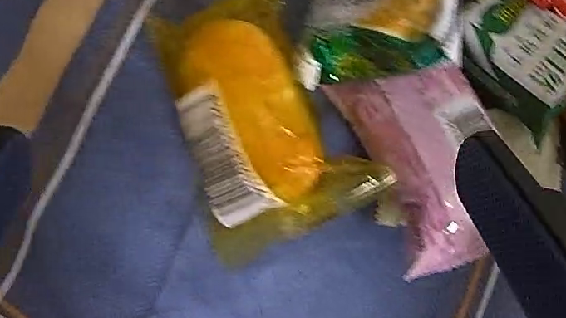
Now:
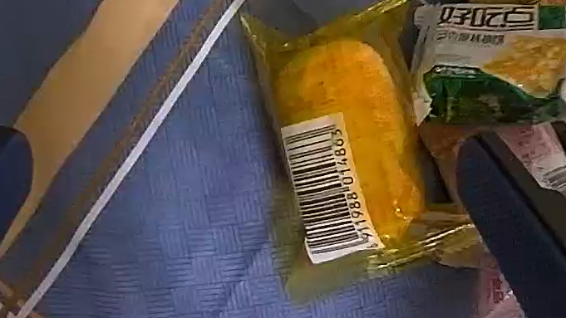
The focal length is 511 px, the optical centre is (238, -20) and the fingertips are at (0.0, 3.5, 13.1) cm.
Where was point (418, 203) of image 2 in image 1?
[315, 160]
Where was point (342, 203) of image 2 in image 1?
[231, 164]
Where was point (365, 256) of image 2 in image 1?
[277, 215]
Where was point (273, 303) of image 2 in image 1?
[212, 274]
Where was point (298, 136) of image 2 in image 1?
[185, 109]
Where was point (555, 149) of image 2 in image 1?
[460, 92]
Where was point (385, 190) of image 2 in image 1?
[270, 147]
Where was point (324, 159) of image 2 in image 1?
[208, 125]
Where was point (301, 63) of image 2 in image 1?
[185, 46]
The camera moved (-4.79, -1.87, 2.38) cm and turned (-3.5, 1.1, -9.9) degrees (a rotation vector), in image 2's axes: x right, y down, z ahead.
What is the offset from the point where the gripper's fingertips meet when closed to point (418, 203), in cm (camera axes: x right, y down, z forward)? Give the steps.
In image 1: (315, 160)
Lens distortion: too large to triangulate
Estimated depth ≈ 15.8 cm
Right of the camera ≈ 6.3 cm
Down from the camera ≈ 7.8 cm
From the fingertips = (right, down, depth) − fingertips = (6.3, 7.8, 15.8) − (0.0, 3.5, 13.1) = (6.3, 4.3, 2.7) cm
Would closing now pinch that exact spot? no
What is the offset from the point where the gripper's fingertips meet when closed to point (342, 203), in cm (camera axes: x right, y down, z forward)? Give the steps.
In image 1: (231, 164)
Lens distortion: too large to triangulate
Estimated depth ≈ 14.8 cm
Right of the camera ≈ 3.3 cm
Down from the camera ≈ 7.1 cm
From the fingertips = (right, down, depth) − fingertips = (3.3, 7.1, 14.8) − (0.0, 3.5, 13.1) = (3.3, 3.6, 1.7) cm
Would closing now pinch that exact spot? no
